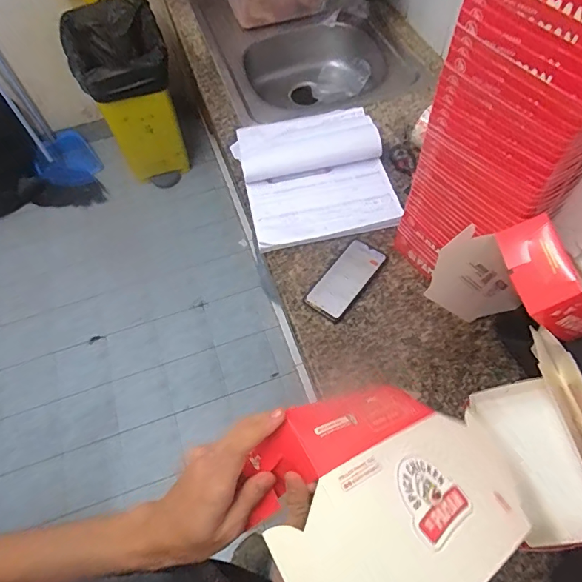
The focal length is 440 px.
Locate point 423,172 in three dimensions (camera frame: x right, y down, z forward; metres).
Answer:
(0.200, -0.180, 0.659)

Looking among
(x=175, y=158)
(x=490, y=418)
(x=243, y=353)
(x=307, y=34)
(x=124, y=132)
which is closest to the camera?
(x=490, y=418)

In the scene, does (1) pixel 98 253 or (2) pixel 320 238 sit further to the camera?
(1) pixel 98 253

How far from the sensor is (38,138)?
84.37 inches

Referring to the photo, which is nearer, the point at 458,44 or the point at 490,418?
the point at 458,44

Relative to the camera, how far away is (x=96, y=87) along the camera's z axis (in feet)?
5.25

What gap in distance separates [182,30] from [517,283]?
46.07 inches

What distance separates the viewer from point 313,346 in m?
0.75

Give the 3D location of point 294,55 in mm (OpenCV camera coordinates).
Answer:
(10, -703, 1298)

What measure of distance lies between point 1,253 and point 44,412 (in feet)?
2.79

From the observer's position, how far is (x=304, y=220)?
2.859 ft

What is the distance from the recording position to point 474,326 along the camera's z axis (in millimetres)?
747

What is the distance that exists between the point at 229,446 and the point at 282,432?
4.5cm

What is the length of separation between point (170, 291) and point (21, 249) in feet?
2.56

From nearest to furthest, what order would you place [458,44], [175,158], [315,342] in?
1. [458,44]
2. [315,342]
3. [175,158]

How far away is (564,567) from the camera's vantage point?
552 millimetres

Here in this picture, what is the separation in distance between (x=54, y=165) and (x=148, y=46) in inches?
32.04

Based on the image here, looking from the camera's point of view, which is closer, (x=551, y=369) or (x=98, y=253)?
(x=551, y=369)

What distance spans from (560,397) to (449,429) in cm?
18.9

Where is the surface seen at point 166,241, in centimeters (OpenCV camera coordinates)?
(-56.4, -22.4, 198.1)

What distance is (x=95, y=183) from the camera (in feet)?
7.38

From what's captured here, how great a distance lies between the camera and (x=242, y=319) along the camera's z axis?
1.75 m

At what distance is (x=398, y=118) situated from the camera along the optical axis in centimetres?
102.5
